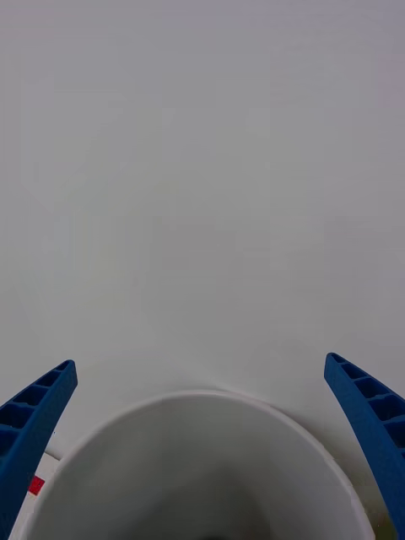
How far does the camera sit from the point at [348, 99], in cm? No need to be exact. 19 cm.
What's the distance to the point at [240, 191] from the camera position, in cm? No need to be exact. 23 cm.
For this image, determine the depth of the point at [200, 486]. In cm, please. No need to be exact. 31 cm.
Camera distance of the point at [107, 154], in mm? 266 mm.
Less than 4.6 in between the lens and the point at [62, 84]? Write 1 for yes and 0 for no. 0
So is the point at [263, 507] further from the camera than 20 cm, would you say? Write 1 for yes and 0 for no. 1
